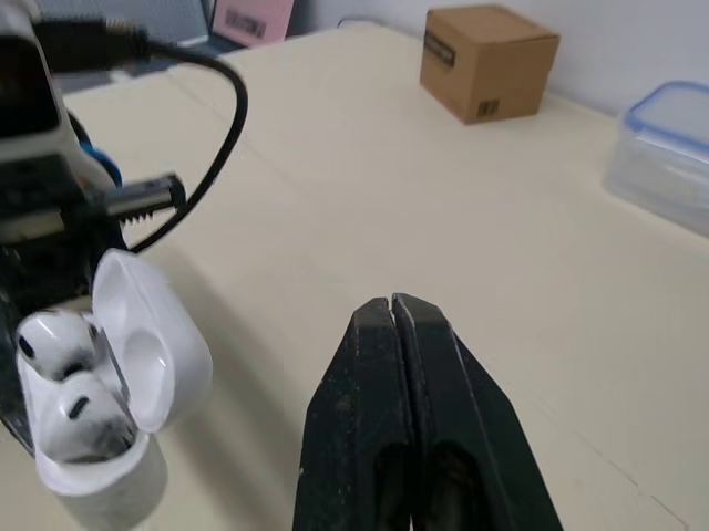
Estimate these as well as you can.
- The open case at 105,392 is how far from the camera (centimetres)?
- 9 centimetres
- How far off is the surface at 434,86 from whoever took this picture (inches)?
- 22 inches
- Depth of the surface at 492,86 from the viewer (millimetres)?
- 489 millimetres
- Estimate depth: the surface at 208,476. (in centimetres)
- 23 centimetres
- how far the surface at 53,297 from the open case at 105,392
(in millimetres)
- 85 millimetres
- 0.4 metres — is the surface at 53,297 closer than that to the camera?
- yes
